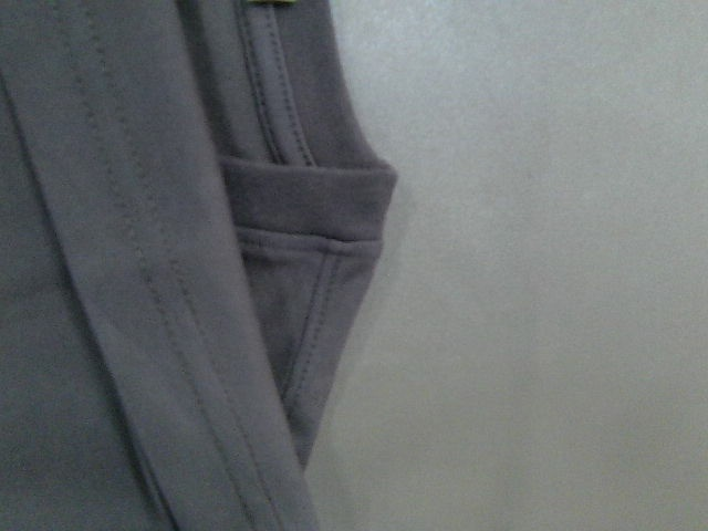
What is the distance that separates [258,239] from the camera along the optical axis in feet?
0.47

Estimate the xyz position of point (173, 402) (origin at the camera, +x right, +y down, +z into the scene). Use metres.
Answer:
(-0.050, 0.038, 0.140)

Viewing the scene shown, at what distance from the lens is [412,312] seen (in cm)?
15.3

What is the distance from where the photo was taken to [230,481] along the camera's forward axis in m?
0.14

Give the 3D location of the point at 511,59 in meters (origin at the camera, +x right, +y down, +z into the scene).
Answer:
(0.046, -0.060, 0.150)

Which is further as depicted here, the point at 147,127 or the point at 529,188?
the point at 529,188

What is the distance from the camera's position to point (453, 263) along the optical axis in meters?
0.15

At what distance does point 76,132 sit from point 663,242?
18.1cm

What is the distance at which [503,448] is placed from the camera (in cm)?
16.5

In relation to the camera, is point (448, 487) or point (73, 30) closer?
point (73, 30)

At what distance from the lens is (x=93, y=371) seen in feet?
0.48

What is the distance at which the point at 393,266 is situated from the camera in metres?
0.15

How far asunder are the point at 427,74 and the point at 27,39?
10.4 cm

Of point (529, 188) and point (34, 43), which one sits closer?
point (34, 43)

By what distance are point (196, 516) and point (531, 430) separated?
106 mm

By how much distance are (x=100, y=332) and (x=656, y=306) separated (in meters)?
0.17

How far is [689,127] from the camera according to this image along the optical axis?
16.6 centimetres

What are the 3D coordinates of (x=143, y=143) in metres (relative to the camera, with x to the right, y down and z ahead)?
(-0.055, -0.031, 0.133)

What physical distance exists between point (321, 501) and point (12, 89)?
0.468 ft

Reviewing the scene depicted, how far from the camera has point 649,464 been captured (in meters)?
0.18

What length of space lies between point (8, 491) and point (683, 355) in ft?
0.72
